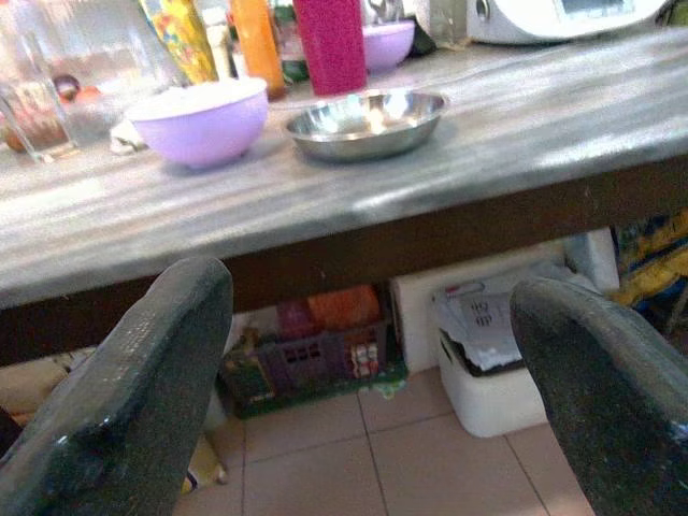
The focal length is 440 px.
farther of pixel (601,330) and pixel (432,325) ... pixel (432,325)
pixel (233,142) distance from viewpoint ... 427 mm
lens-to-pixel (205,199) distance ... 376 mm
farthest of pixel (658,304) and pixel (586,212) ... pixel (658,304)
range pixel (67,251) to pixel (601,330) ... 367 mm
pixel (67,251) range from camera ... 335 mm
point-to-point distance pixel (205,199)–pixel (432,325) ... 738 mm
